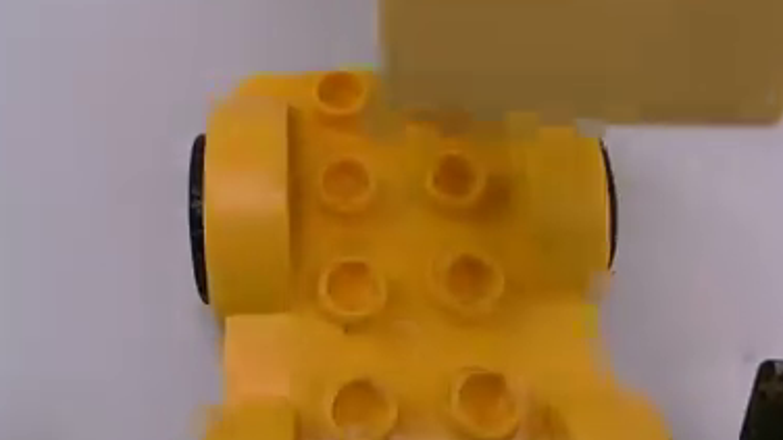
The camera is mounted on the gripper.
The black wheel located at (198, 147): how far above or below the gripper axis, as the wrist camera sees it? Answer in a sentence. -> The gripper's vertical error to the black wheel located at (198, 147), expressed in its own frame, is 0.6 inches up.
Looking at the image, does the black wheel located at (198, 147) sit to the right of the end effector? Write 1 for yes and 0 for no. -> 0
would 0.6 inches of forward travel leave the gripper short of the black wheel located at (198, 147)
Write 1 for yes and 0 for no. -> 1
